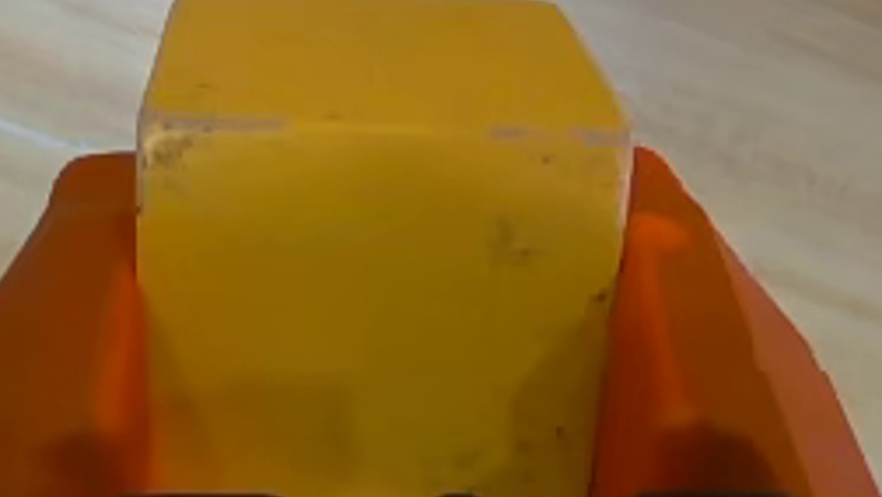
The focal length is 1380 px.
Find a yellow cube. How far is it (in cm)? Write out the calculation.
Position in the image: (386, 180)
Opposite edges: (138, 253), (614, 265)
Size in pixels = √((614 − 138)² + (265 − 253)²) = 476 px
Actual size ≈ 4.3 cm
Distance = focal length × actual size / size in pixels = 1380 × 4.3 / 476 = 12.5 cm
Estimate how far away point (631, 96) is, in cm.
25.2
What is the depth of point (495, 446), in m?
0.132
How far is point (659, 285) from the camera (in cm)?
12.2
